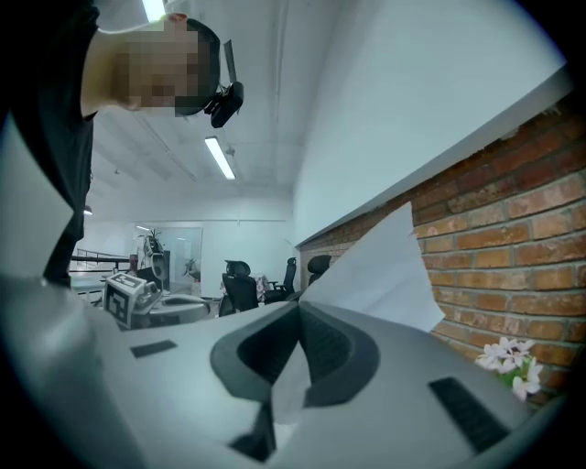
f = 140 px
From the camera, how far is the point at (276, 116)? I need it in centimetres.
176.6cm

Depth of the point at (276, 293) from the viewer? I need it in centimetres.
266.5cm

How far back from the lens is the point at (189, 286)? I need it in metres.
3.099m

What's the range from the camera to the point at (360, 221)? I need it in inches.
35.5in

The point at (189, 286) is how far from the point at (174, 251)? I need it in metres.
1.113m

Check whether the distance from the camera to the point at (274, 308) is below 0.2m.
Yes

